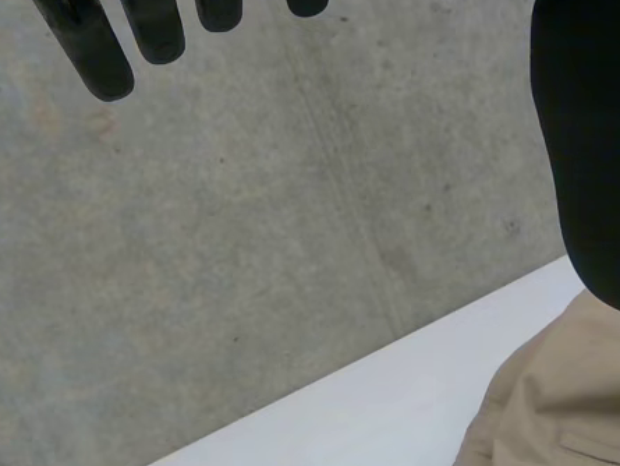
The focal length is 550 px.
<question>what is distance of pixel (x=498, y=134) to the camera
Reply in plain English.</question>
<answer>The camera sees pixel (x=498, y=134) at a depth of 76.3 centimeters.</answer>
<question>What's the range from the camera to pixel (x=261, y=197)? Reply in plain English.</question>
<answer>The picture puts pixel (x=261, y=197) at a depth of 69.6 centimeters.</answer>
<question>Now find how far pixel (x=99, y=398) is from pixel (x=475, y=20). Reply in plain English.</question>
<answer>The direct distance between pixel (x=475, y=20) and pixel (x=99, y=398) works out to 69.4 centimeters.</answer>
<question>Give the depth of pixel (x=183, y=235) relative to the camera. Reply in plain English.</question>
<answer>In camera coordinates, pixel (x=183, y=235) has a depth of 67.9 centimeters.</answer>
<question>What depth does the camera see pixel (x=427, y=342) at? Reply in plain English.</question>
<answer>The camera is separated from pixel (x=427, y=342) by 73.3 centimeters.</answer>
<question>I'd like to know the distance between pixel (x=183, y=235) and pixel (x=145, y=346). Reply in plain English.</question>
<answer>distance from pixel (x=183, y=235) to pixel (x=145, y=346) is roughly 14.7 centimeters</answer>
